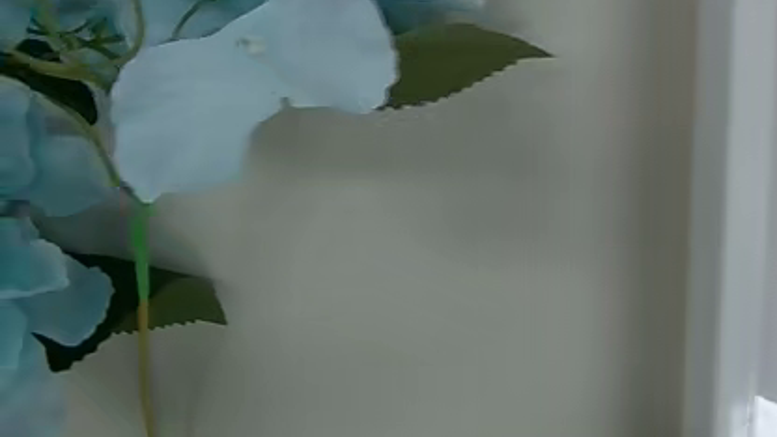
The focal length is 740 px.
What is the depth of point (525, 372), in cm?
26.6
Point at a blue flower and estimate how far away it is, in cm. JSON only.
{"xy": [182, 116], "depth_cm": 14.7}
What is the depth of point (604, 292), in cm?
25.6
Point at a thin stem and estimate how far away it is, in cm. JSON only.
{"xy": [141, 361], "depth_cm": 27.9}
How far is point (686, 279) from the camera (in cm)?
25.1
